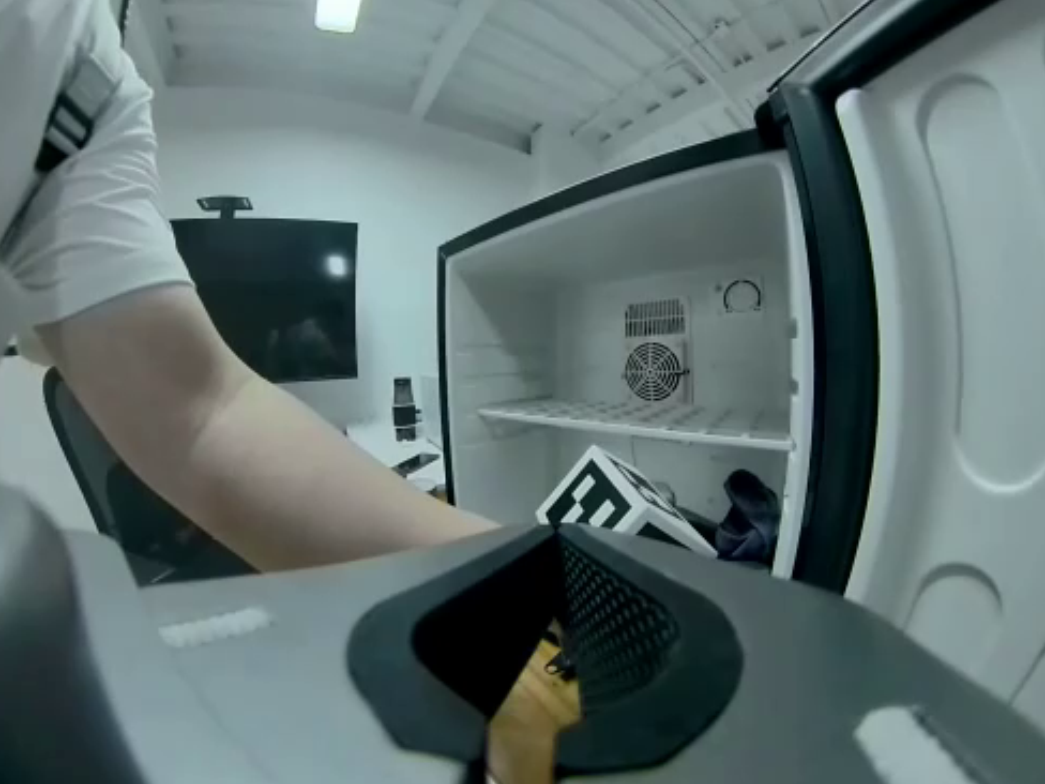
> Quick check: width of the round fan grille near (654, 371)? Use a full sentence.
The true width of the round fan grille near (654, 371) is 80 millimeters.
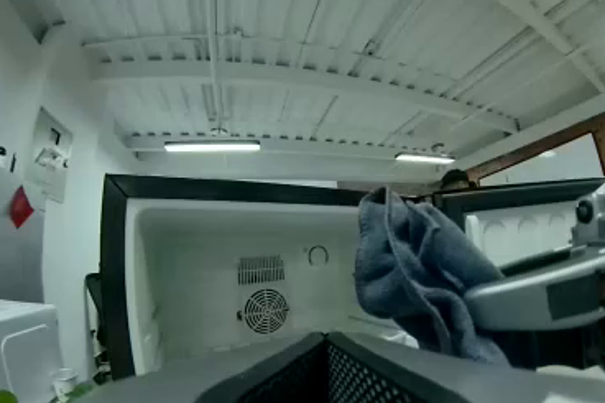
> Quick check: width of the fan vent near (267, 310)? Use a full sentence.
The true width of the fan vent near (267, 310) is 83 millimeters.
